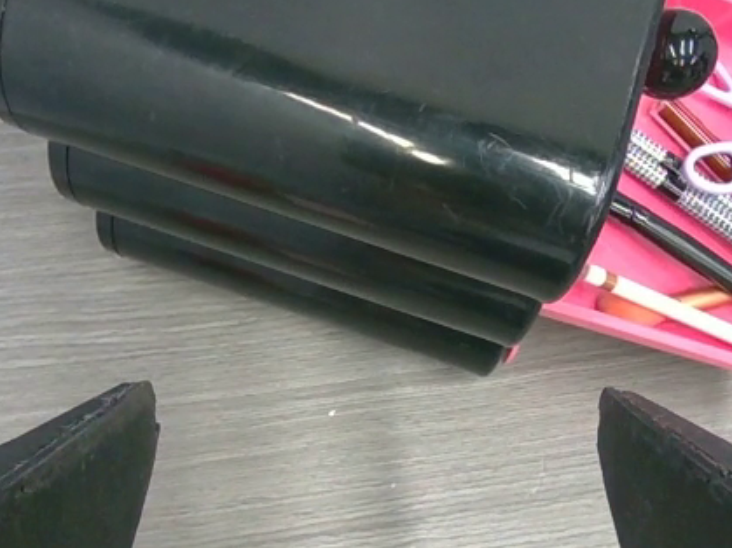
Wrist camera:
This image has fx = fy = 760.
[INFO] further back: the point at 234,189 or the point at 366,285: the point at 366,285
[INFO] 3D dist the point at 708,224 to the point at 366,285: 16 cm
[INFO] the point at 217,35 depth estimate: 21 cm
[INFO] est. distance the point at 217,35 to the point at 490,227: 9 cm
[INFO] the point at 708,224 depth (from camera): 33 cm
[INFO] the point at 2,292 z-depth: 38 cm
